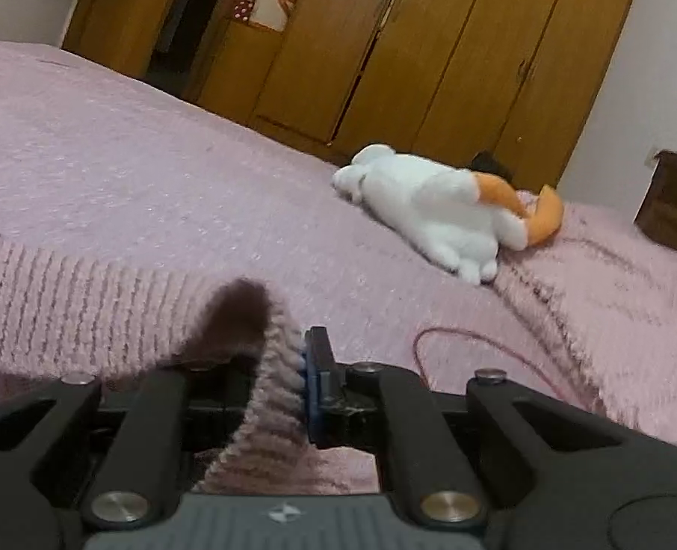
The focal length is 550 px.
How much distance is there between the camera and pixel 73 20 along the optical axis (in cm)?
303.5

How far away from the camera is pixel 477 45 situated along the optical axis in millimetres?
2607

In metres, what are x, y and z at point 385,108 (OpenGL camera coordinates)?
(0.241, 0.824, -2.703)

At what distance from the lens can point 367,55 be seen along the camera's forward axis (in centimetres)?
262.4

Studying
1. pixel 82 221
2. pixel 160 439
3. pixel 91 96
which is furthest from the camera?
pixel 91 96

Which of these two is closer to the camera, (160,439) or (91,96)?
(160,439)

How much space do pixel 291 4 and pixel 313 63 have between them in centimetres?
37.2

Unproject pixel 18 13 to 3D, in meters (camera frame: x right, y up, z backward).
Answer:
(-1.769, 1.423, -2.481)

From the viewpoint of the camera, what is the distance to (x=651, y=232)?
1.709 metres

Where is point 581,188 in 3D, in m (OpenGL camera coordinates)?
(1.240, 0.405, -2.625)

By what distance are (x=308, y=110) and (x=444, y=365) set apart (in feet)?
7.593

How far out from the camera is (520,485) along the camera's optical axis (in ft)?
0.225

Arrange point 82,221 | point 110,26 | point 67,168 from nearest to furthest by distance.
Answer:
point 82,221 < point 67,168 < point 110,26

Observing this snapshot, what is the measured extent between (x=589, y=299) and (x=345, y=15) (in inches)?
85.71

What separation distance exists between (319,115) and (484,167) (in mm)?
871

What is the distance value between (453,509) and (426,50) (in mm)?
2825

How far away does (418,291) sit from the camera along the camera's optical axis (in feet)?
2.698

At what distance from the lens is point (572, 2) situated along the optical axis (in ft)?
8.254

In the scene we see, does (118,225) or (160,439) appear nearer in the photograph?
(160,439)

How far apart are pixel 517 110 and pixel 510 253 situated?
1896 millimetres

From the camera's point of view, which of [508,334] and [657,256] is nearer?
[508,334]

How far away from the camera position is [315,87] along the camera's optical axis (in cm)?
268.5

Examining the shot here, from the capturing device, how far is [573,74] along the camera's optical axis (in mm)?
2649
